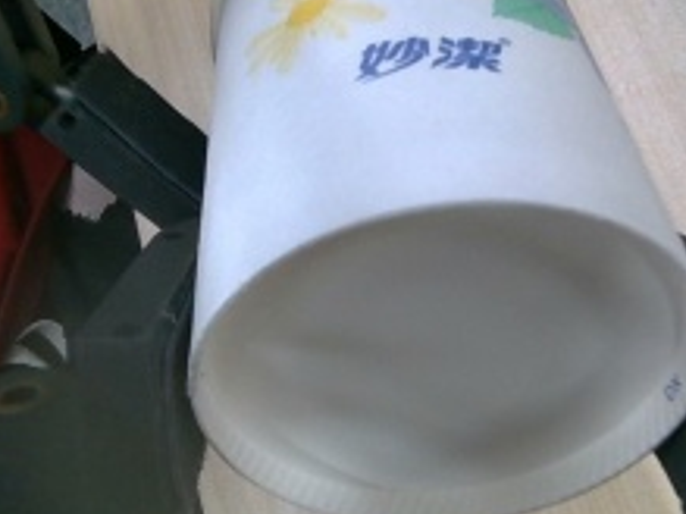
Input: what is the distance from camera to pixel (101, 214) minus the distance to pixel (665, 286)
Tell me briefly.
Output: Pixel (101, 214) is 26.5 cm farther back.
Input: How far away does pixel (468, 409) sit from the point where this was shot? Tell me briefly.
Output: Around 7.3 cm.
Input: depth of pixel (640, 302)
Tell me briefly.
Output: Close to 6.3 cm.
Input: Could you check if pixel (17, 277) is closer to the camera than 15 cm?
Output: no
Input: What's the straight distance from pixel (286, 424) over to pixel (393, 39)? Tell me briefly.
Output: That's roughly 4.0 cm.
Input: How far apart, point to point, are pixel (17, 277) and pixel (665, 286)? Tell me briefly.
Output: Looks like 27.8 cm.
